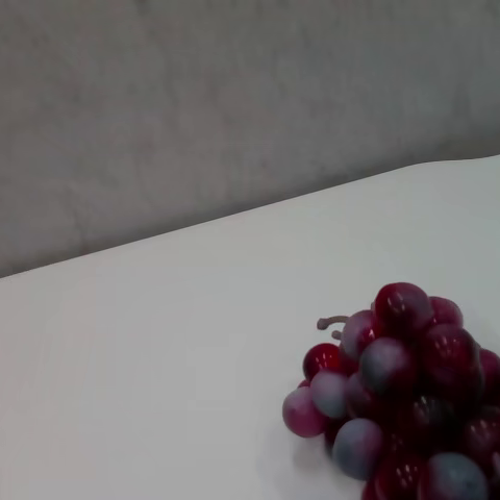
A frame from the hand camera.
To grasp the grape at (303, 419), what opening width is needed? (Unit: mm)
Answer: 13 millimetres.
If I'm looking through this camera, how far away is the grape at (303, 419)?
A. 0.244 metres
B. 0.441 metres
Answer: A
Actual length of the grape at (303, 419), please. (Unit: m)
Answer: 0.018 metres.
